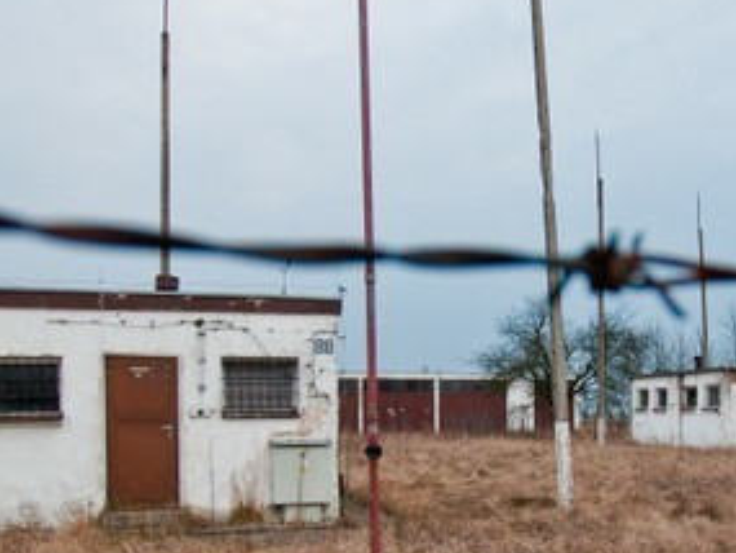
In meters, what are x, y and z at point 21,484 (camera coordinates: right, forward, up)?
(-4.02, 12.23, -2.54)

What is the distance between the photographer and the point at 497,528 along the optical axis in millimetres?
10893

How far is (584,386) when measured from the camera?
44605 mm

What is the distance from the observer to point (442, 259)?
130 cm

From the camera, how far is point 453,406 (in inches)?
1923

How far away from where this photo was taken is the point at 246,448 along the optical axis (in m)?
12.6

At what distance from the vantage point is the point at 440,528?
10957 millimetres

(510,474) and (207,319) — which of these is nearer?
(207,319)

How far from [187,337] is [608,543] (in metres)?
6.00

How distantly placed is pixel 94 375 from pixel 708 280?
39.3ft

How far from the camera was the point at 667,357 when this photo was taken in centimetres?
5506

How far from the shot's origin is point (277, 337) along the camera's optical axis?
41.8 feet

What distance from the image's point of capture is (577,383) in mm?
42951

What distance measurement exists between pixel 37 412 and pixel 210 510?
232 cm

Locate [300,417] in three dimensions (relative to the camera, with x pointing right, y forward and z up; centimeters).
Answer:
(-81, 1272, -184)

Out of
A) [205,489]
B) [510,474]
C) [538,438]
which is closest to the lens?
[205,489]

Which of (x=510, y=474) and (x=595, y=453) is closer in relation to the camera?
(x=510, y=474)

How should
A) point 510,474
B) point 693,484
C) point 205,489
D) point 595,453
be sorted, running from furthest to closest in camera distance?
point 595,453
point 510,474
point 693,484
point 205,489

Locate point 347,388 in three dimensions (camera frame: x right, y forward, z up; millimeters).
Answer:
(-836, 48287, -5616)

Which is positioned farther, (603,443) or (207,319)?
(603,443)

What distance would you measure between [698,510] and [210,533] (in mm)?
6053

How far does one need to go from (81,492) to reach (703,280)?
12012 mm

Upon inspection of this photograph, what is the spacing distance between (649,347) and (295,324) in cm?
4047
